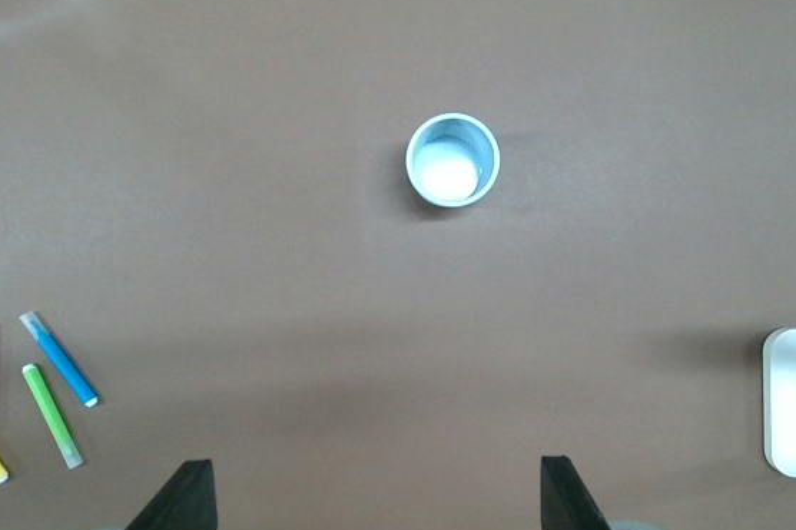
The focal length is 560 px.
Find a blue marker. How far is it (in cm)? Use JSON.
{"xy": [30, 321], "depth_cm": 64.5}
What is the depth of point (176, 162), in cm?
63.7
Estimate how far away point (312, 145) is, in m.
0.63
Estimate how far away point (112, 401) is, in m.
0.65
